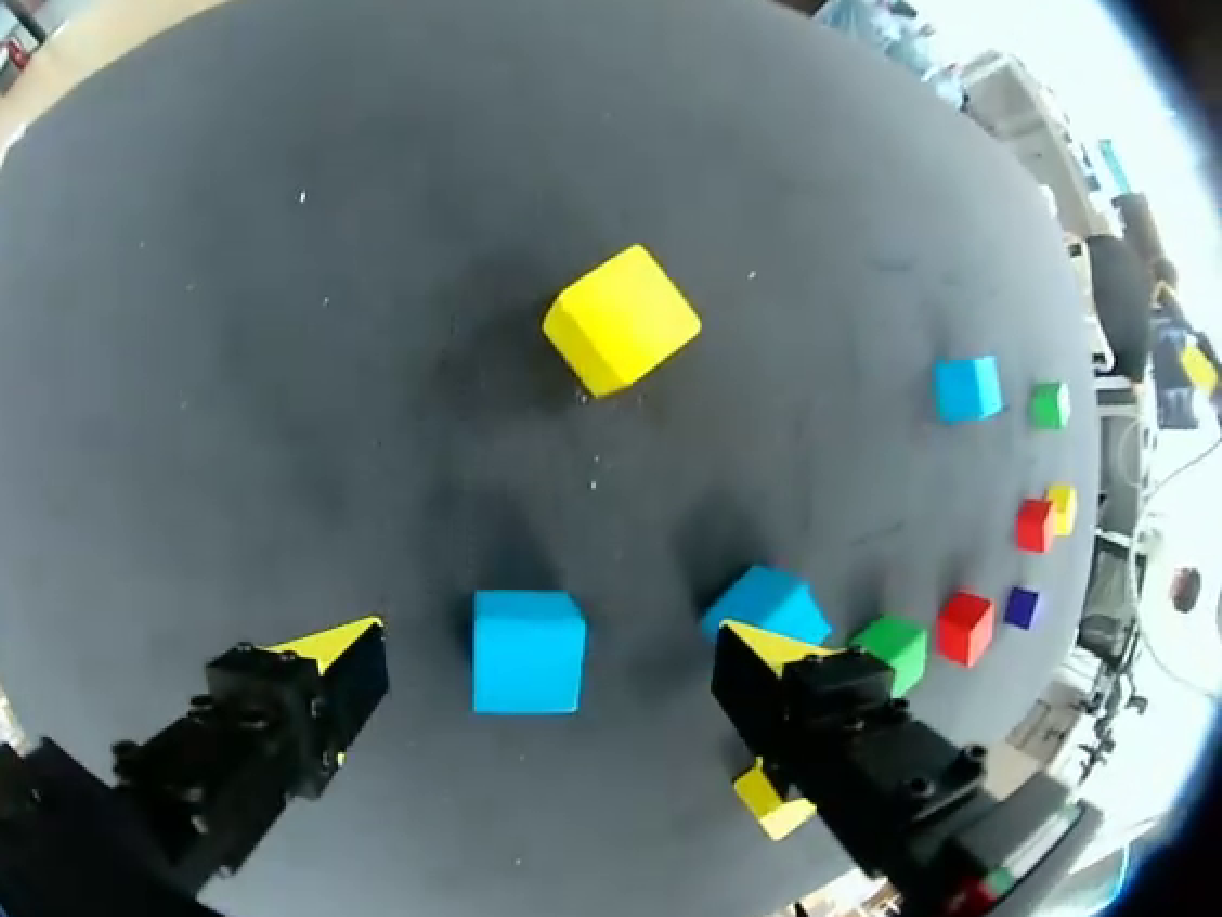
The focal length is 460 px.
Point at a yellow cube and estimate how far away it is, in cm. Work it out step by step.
Location: (622, 319)
Endpoints: (584, 275), (653, 366)
Apparent size = √((653 − 584)² + (366 − 275)²) = 114 px
Actual size ≈ 3.0 cm
Depth = focal length × actual size / apparent size = 460 × 3.0 / 114 = 12.1 cm
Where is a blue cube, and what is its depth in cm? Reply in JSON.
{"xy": [531, 634], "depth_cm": 11.3}
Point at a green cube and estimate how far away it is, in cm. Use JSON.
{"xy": [898, 640], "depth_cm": 15.0}
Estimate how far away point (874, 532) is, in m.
0.17
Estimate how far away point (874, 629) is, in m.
0.17
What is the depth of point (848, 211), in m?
0.16
